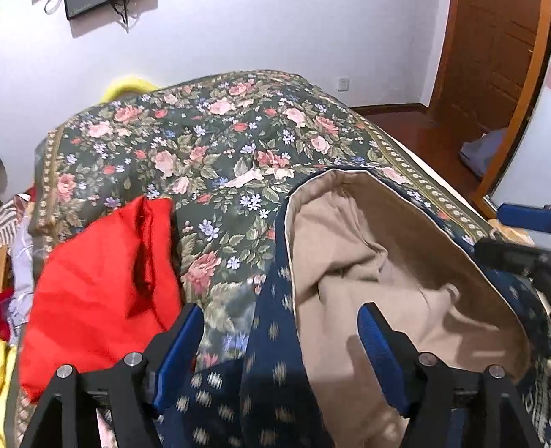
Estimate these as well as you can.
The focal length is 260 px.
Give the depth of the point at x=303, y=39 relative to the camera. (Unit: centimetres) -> 114.6 centimetres
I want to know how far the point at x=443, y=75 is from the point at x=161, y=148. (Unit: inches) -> 80.6 inches
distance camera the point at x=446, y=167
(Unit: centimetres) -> 128.5 centimetres
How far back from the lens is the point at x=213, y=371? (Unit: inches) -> 7.0 inches
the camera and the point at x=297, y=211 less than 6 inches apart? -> no
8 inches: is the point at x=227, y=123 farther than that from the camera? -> yes
